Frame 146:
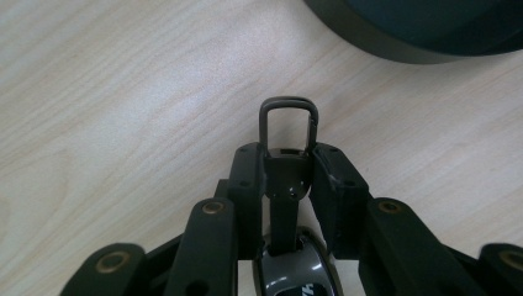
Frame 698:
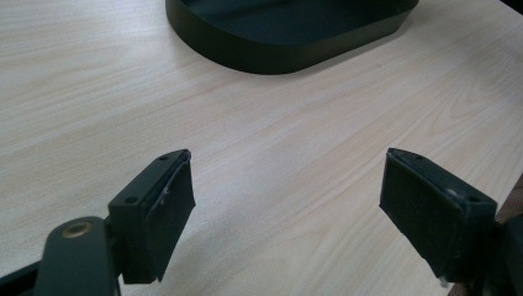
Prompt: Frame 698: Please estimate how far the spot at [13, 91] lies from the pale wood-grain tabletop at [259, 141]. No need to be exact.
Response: 148 millimetres

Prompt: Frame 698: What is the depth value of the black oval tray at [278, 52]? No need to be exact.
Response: 196 millimetres

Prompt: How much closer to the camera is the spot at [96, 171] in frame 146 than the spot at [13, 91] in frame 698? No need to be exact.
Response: 21 millimetres

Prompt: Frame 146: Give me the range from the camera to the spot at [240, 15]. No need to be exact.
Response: 121 millimetres

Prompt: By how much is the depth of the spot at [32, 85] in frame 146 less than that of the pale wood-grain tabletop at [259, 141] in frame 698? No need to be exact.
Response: 54 millimetres

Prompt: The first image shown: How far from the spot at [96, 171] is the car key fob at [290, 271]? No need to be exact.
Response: 106 millimetres

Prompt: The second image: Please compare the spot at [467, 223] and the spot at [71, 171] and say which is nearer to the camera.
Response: The spot at [467, 223]

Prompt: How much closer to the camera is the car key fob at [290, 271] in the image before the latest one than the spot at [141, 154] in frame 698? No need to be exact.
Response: 58 millimetres

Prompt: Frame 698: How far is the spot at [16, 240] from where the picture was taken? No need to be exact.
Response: 118 millimetres

